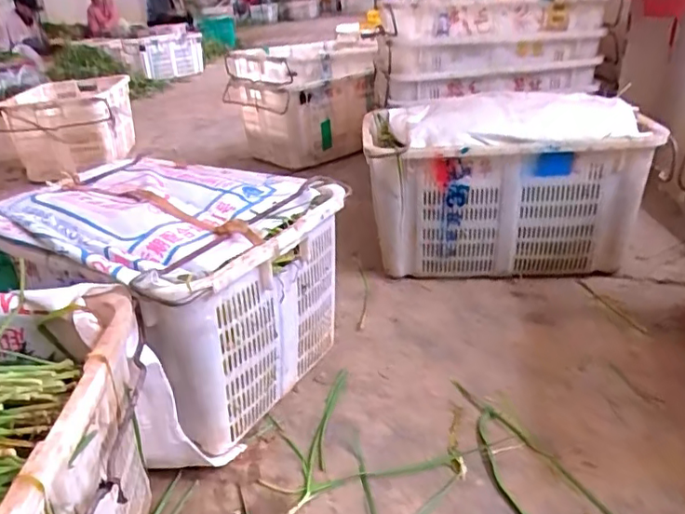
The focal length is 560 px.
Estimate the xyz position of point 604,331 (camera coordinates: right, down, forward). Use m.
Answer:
(0.571, 0.164, 1.273)

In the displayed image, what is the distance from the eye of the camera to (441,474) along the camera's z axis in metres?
0.910

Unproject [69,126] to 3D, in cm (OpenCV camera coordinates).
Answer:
(-116.3, -55.7, 229.5)

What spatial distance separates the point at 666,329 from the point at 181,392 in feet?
3.396

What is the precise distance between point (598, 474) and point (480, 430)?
7.28 inches

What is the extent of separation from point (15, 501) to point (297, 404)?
0.673m

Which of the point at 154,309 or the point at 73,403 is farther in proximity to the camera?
the point at 154,309

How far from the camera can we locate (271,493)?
0.882 m

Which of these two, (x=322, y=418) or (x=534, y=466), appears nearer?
(x=534, y=466)

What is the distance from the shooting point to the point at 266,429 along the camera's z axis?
3.287ft

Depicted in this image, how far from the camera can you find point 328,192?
110.5 cm

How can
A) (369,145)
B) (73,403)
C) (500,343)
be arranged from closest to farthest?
1. (73,403)
2. (500,343)
3. (369,145)

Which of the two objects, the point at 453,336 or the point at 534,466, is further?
the point at 453,336

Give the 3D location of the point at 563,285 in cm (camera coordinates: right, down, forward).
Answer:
(56.1, 7.2, 147.4)

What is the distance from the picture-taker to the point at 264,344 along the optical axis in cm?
94.4

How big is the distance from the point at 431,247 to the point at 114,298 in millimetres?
908

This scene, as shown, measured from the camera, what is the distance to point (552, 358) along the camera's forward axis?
118.5 cm

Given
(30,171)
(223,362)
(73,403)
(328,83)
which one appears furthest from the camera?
(328,83)

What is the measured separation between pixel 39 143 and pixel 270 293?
1728 millimetres

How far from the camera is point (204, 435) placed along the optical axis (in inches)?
36.60

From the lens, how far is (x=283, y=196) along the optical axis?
43.19 inches

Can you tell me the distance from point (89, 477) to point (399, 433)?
1.824 ft

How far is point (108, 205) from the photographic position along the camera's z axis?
3.297ft
